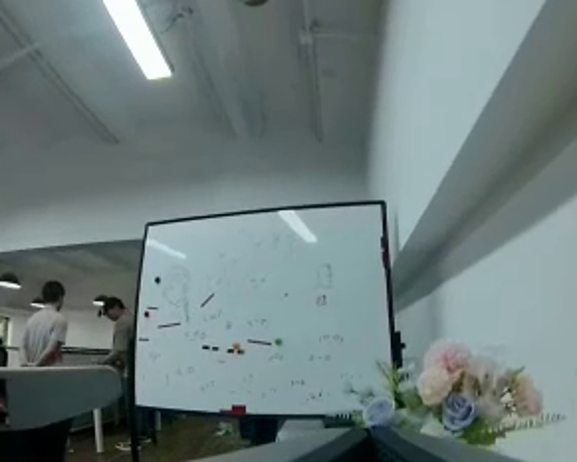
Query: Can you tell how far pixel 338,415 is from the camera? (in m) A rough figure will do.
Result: Depth: 1.0 m.
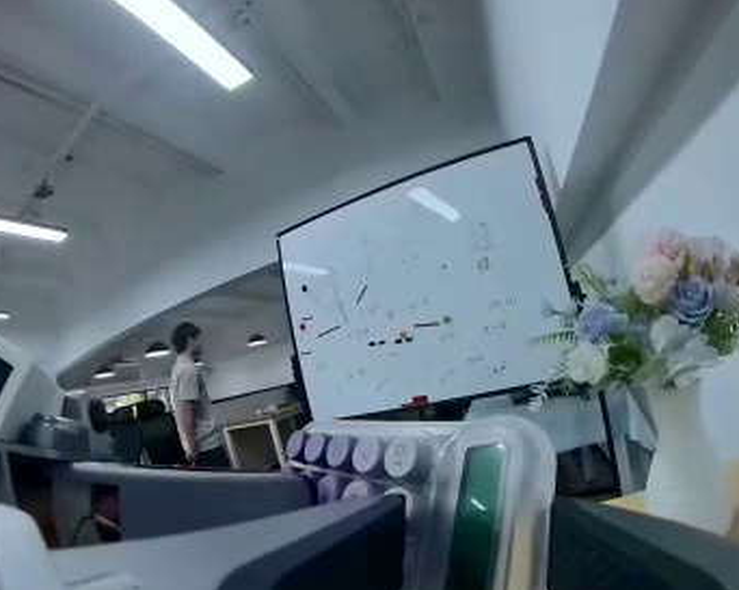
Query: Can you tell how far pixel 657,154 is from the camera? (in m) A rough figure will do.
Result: Depth: 0.5 m.
